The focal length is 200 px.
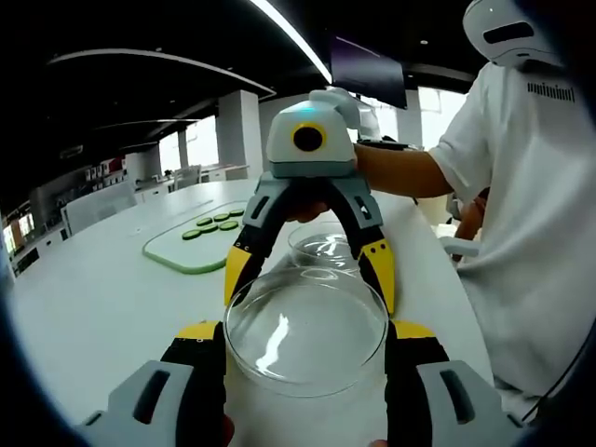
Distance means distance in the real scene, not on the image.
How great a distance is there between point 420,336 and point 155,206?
0.866m

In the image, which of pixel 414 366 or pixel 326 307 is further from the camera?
pixel 326 307

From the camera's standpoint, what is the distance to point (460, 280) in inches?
5.66

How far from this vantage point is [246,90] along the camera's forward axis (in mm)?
3785

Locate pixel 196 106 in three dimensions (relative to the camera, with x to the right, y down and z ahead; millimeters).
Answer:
(-2862, -3224, 3973)

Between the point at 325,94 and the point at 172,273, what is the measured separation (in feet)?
0.832

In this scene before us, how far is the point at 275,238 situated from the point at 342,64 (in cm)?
95.9

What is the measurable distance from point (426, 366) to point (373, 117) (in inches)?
47.48

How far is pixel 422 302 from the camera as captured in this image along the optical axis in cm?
13.3

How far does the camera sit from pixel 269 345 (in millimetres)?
109

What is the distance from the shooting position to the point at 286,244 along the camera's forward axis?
25.5 centimetres

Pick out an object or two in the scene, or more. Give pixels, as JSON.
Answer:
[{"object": "long white tabletop", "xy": [102, 298]}]

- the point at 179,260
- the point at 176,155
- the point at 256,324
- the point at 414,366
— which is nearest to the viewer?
the point at 414,366

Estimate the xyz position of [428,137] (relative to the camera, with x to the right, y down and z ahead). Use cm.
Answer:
(302.7, -216.9, 369.9)

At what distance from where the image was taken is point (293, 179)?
7.21 inches

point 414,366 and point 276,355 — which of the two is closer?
point 414,366

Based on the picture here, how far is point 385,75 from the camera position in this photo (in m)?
0.817

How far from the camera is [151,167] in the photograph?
5406 millimetres
